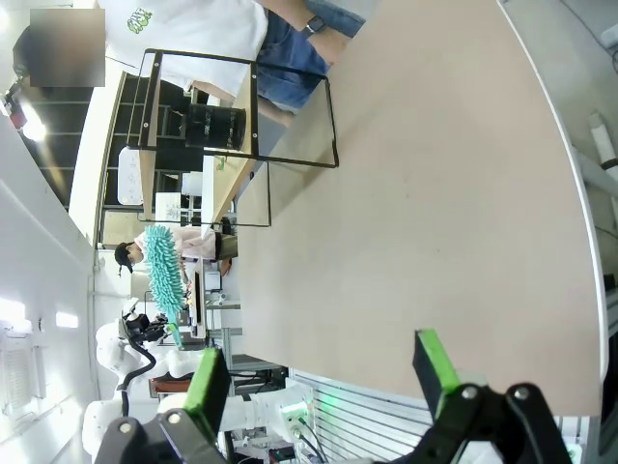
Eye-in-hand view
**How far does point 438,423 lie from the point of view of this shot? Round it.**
8 centimetres.

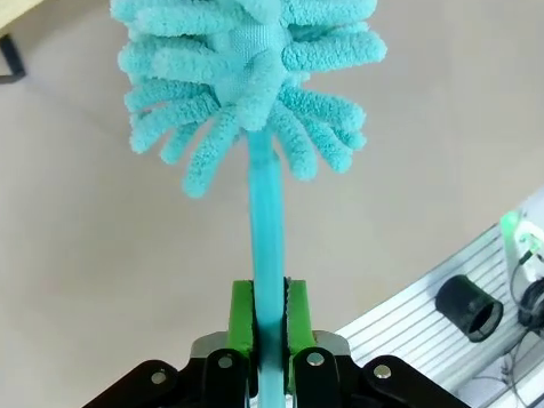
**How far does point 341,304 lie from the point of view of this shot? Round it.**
44 centimetres.

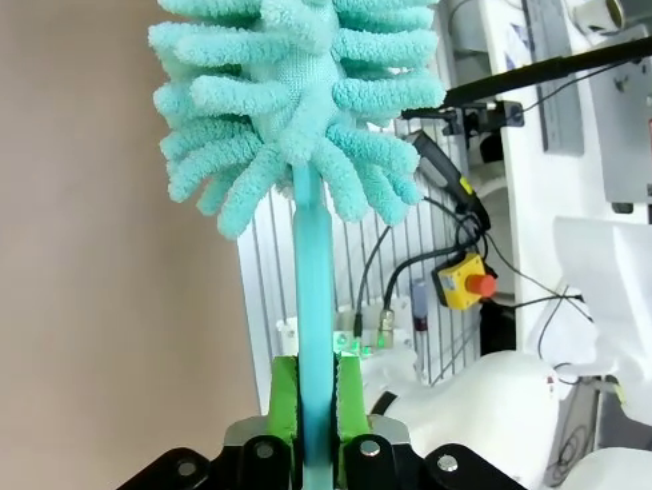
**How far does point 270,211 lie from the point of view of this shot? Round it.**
69 centimetres.

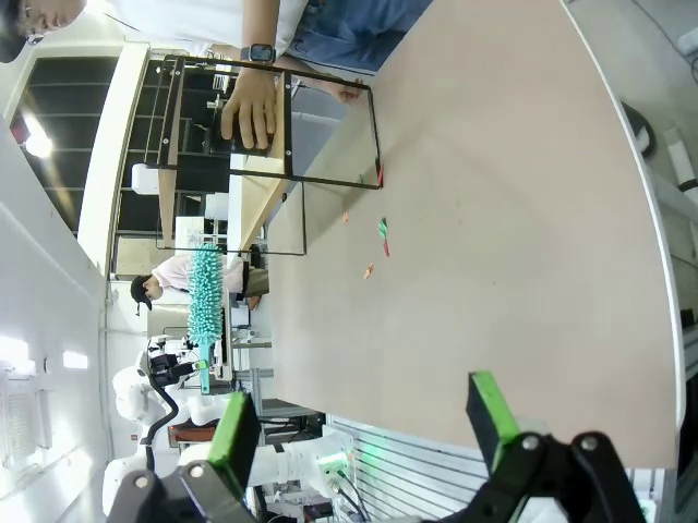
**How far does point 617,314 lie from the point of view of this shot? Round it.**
26 centimetres.

